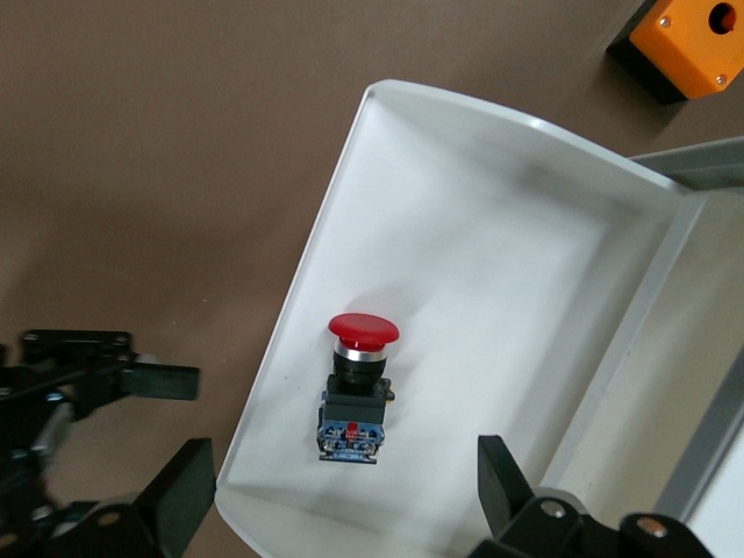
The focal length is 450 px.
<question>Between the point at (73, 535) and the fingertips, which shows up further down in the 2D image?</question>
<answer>the point at (73, 535)</answer>
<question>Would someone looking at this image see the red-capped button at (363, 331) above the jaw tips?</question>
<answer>yes</answer>
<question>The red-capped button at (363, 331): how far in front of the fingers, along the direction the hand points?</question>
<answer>roughly 3.0 inches</answer>
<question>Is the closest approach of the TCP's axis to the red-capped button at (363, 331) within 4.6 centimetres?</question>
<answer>yes</answer>
